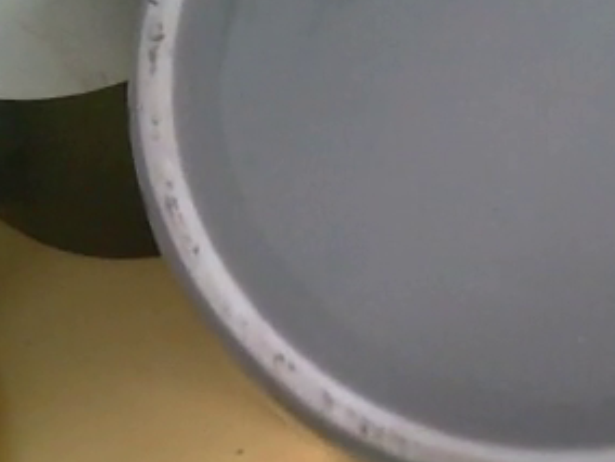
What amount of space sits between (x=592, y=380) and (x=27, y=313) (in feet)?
0.473

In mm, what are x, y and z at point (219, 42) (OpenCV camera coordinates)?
(-8, -17, 79)

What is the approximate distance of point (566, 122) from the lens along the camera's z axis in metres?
0.076

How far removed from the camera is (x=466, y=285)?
72 mm

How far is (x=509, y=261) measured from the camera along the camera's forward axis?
0.073 meters

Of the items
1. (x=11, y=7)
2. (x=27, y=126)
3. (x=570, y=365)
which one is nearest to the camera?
(x=570, y=365)

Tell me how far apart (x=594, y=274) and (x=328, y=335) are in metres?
0.024

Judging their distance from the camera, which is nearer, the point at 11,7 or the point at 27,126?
the point at 11,7

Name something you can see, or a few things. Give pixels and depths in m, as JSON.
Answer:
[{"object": "yellow tray", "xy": [109, 430], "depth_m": 0.181}, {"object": "grey mug", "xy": [529, 105], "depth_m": 0.076}]

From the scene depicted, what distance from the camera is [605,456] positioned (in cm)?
6.8

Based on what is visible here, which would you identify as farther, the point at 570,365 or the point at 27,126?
the point at 27,126

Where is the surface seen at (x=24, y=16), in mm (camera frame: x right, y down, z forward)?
(-32, -25, 105)

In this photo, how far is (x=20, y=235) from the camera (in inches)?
7.52

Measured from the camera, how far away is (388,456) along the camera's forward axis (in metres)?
0.069

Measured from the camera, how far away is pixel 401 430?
0.069 m

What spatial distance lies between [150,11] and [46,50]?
3.6cm

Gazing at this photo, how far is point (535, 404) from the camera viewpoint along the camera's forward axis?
0.069 metres
